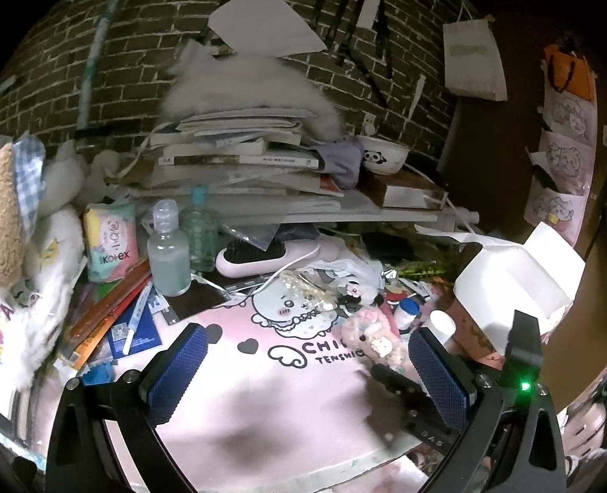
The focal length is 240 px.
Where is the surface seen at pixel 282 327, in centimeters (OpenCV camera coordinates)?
(-2.4, 9.1, 25.8)

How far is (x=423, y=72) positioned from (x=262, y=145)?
0.706 m

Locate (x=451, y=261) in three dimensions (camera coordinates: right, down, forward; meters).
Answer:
(0.289, 0.026, 0.404)

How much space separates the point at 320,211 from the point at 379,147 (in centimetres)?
17.4

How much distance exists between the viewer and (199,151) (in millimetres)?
331

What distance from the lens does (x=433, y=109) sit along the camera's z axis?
680mm

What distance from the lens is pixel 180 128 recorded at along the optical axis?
0.295 m

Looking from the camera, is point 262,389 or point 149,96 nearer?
point 262,389

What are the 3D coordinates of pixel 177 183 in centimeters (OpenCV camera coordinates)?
(-18.5, -9.5, 31.1)

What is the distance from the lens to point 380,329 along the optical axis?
0.237m

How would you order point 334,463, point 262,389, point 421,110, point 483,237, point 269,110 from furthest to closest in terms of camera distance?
point 421,110 > point 269,110 > point 483,237 > point 262,389 > point 334,463

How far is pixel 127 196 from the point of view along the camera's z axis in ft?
0.979

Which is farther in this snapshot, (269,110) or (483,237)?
(269,110)

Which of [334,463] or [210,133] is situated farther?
[210,133]

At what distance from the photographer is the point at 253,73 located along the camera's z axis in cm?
36.9

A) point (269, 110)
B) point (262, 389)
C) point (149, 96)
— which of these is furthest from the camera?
point (149, 96)

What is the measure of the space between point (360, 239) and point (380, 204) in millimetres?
81

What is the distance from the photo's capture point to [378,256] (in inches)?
16.18

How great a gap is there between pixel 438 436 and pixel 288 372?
150 mm

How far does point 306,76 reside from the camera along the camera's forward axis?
538 millimetres

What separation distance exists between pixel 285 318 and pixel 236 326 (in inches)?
2.34

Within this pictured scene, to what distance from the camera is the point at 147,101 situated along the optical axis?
0.439 m

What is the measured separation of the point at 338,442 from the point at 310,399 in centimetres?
5.0
